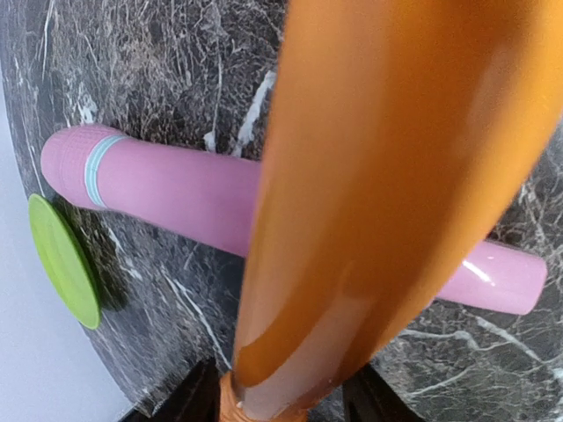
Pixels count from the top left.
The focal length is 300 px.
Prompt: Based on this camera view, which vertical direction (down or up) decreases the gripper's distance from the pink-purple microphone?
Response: up

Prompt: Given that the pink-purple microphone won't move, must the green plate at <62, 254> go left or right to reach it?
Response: right

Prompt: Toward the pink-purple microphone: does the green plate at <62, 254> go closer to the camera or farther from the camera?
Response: closer

